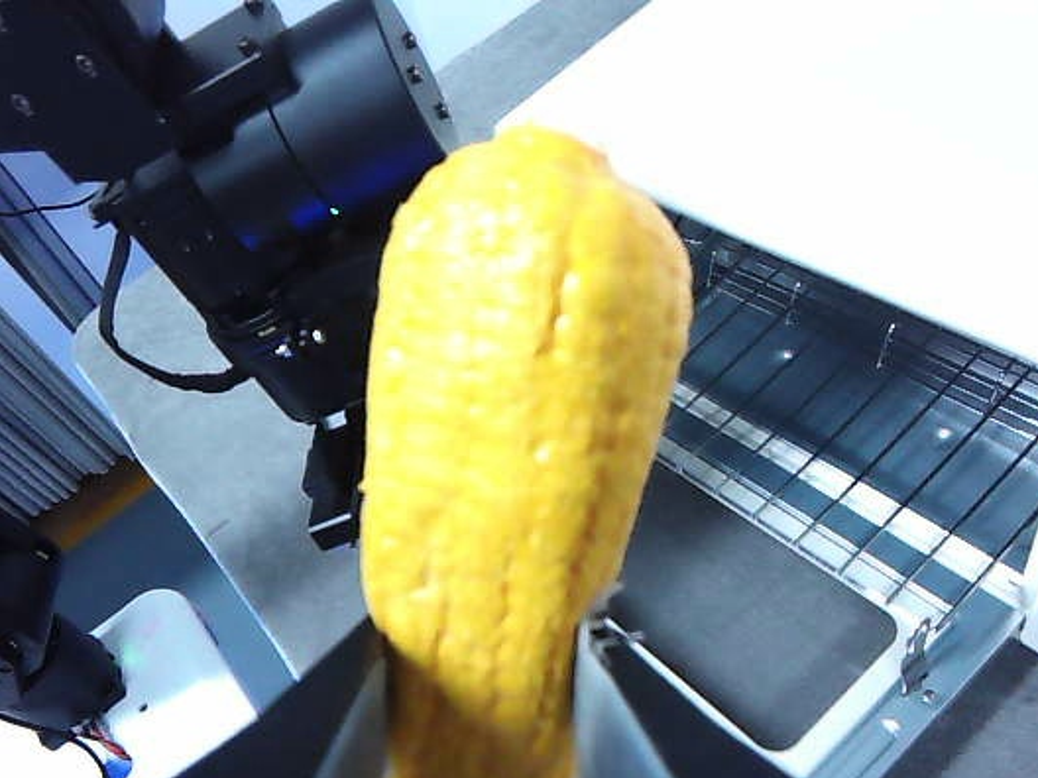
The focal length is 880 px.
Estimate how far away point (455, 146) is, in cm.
29.0
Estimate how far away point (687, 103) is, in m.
0.406
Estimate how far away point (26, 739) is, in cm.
55.8
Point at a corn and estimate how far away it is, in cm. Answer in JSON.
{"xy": [537, 303], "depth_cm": 10.2}
